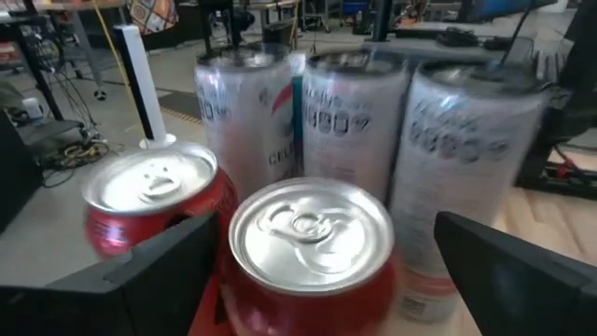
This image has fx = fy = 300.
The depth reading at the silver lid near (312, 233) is 9.9 cm.
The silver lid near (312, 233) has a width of 5.5 cm.
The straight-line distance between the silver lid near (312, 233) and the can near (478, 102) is 8.6 cm.
